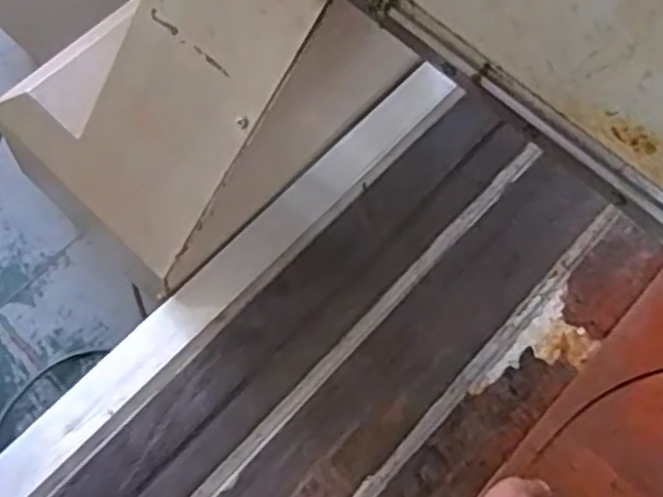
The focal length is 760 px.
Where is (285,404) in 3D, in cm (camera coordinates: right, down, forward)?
(-4.4, 14.0, 69.2)

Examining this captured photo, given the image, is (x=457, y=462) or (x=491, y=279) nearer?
(x=457, y=462)

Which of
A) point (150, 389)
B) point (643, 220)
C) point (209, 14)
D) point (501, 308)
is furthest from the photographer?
point (501, 308)

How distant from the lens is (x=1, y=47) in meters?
1.684

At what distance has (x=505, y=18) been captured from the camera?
41.7cm

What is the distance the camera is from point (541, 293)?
2.509 ft

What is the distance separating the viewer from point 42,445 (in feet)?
2.146

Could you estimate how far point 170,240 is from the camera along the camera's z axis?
0.672 m

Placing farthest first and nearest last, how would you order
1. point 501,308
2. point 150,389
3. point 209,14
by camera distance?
point 501,308
point 150,389
point 209,14

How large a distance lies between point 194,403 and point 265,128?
0.272 metres

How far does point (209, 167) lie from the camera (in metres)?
0.624

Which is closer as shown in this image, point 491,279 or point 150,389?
point 150,389

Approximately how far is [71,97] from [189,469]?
35.2 centimetres

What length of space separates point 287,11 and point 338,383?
1.117 feet

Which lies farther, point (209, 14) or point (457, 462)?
point (457, 462)

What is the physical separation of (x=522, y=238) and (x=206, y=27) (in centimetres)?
38.8

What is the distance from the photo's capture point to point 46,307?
4.714ft

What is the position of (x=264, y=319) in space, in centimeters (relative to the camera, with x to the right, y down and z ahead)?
(-6.4, 6.6, 71.2)

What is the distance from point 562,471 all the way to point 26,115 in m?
0.588

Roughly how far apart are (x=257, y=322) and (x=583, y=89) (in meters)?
0.389

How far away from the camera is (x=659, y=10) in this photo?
351mm

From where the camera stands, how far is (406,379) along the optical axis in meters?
0.717

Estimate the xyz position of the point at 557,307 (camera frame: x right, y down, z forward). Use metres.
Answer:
(0.214, 0.055, 0.760)
